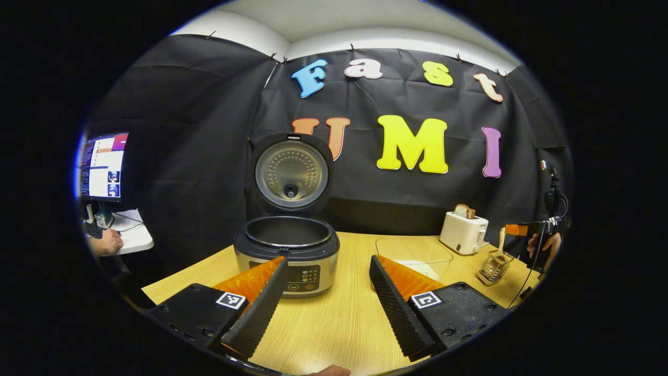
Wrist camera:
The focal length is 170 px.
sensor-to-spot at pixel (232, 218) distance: 0.79m
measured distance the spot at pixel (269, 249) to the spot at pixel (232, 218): 0.72m
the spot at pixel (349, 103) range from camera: 0.75m
